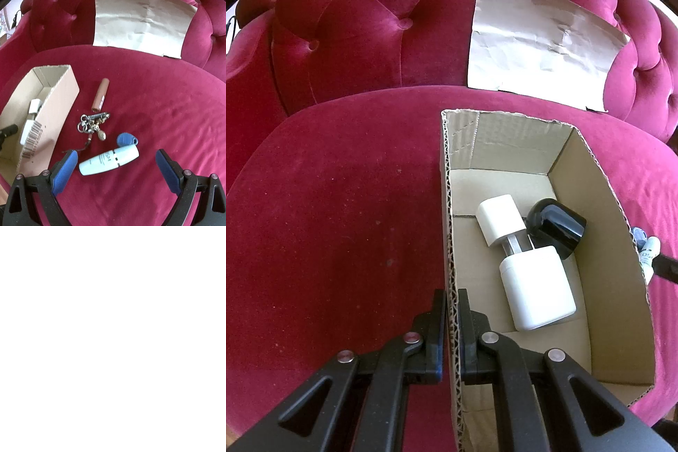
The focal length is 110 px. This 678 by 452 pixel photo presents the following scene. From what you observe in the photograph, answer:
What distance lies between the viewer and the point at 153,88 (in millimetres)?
212

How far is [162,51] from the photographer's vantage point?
27.9cm

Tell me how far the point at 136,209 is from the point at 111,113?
16.9cm

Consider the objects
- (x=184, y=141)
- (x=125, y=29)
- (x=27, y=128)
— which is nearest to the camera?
(x=27, y=128)

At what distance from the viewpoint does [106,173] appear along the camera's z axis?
0.467 ft

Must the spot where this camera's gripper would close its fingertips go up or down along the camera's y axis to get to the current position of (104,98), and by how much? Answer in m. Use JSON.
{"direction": "up", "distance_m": 0.073}

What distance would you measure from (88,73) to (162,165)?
24.0cm

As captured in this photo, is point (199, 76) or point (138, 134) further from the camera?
point (199, 76)

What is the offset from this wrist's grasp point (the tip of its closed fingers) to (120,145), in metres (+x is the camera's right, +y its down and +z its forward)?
(0.004, 0.004, 0.032)

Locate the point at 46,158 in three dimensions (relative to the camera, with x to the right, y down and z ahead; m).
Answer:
(-0.110, 0.072, 0.138)

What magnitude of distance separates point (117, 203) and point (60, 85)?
199mm

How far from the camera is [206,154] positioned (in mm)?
138

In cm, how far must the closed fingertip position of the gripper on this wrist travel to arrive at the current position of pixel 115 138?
4.2

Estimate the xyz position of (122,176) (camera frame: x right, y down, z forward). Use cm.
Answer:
(1.4, 9.4, 13.9)

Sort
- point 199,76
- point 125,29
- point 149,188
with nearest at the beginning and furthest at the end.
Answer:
point 149,188
point 199,76
point 125,29

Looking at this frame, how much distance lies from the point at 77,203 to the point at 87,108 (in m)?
0.169

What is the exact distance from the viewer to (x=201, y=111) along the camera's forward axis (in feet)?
0.590

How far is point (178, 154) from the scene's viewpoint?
147 mm

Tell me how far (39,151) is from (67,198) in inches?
3.48

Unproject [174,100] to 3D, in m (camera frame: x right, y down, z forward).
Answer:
(0.128, -0.028, 0.195)

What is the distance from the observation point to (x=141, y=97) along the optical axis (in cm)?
20.2

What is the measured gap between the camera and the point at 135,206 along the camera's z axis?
0.371 feet

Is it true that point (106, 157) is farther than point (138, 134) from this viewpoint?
No

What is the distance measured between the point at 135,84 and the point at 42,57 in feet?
1.372

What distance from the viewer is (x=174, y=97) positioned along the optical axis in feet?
0.655

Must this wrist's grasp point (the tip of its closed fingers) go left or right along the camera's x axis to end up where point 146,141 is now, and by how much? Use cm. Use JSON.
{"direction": "right", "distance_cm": 4.7}

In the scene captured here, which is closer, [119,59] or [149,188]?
[149,188]
